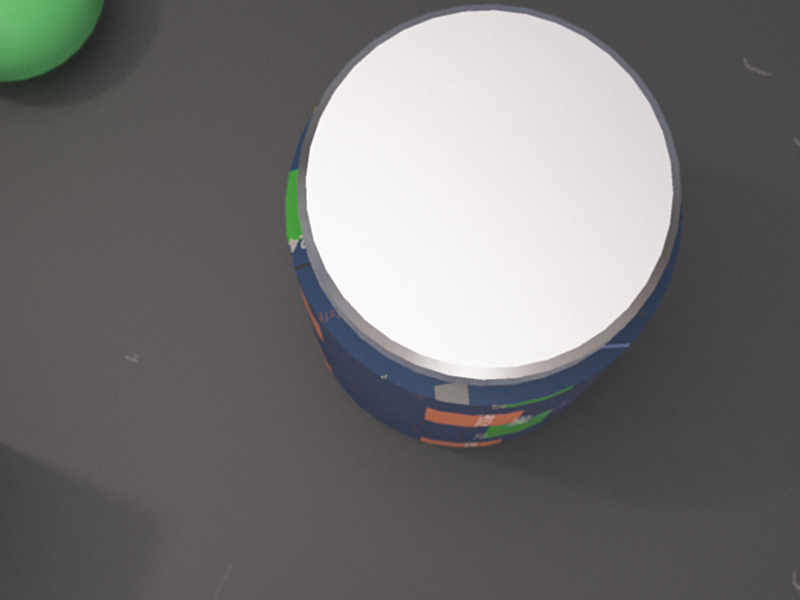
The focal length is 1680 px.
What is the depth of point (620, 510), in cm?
44.9
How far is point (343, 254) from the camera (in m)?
0.328
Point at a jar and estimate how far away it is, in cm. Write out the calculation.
Pixel: (481, 220)
Edge pixels: (336, 78), (615, 357)
Size in pixels = sqrt((615 - 336)^2 + (357 - 78)^2) = 395 px
Physical size: about 8.0 cm
Depth = focal length * physical size / size in pixels = 1680 * 8.0 / 395 = 34.0 cm
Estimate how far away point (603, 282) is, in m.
0.327
